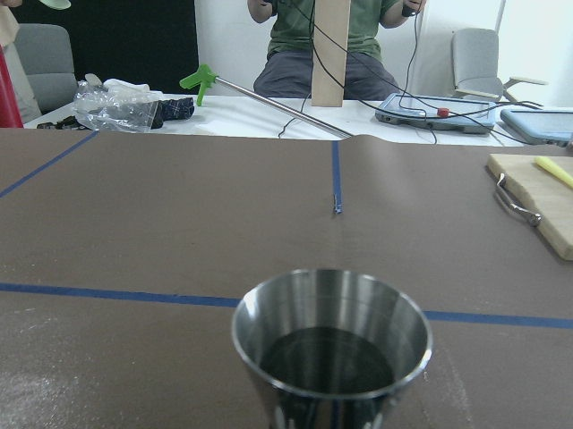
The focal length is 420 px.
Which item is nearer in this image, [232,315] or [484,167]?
[232,315]

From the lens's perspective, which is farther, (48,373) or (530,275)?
(530,275)

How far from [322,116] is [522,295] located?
884mm

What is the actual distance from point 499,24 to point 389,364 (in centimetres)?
262.1

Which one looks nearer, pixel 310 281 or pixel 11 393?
pixel 310 281

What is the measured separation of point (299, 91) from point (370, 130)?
52.2cm

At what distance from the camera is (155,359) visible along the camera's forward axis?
0.29 m

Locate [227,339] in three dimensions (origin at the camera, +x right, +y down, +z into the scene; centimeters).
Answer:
(-4.3, 8.9, 30.3)

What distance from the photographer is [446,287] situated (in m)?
0.36

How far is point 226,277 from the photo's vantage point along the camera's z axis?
0.37 meters

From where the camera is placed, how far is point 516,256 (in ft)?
1.31

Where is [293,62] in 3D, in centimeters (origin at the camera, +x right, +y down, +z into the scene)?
(2.3, -56.9, 152.9)

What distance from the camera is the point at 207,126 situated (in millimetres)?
1071

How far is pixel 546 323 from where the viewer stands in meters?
0.32

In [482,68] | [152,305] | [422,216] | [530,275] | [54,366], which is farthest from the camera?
[482,68]

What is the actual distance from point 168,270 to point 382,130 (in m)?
0.81

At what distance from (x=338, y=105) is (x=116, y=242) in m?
0.95

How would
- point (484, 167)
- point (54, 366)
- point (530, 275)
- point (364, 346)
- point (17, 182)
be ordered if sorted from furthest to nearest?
point (484, 167)
point (17, 182)
point (530, 275)
point (54, 366)
point (364, 346)

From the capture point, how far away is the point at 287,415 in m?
0.17

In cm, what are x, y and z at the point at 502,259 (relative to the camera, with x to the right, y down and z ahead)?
(20.4, 4.0, 39.4)

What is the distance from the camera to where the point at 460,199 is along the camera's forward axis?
499 mm

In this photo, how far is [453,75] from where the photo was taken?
83.36 inches

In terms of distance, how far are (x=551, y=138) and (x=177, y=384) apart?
998 mm
